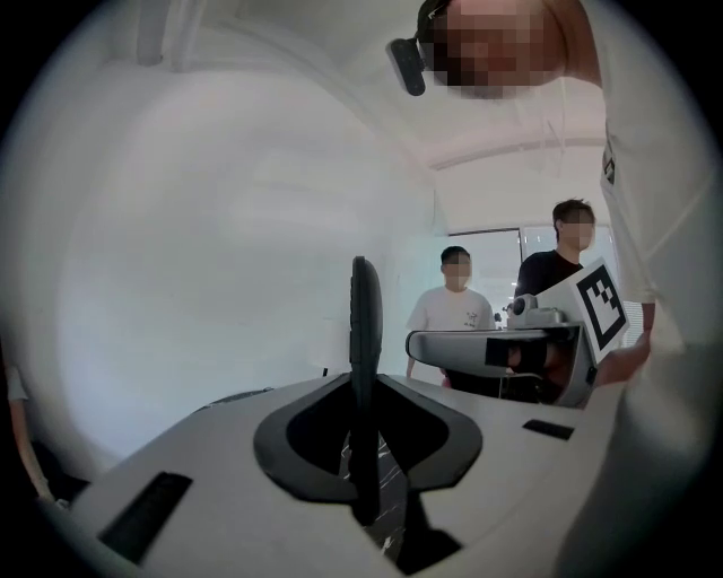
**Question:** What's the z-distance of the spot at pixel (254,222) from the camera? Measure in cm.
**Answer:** 59.9 cm

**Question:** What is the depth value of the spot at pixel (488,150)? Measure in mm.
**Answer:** 1544 mm

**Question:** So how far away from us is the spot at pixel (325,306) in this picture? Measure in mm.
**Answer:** 853 mm

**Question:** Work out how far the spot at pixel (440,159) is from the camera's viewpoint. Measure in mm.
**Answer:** 1906 mm

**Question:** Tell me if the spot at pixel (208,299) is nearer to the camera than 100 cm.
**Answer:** Yep

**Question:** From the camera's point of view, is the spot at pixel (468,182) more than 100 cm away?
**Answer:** Yep

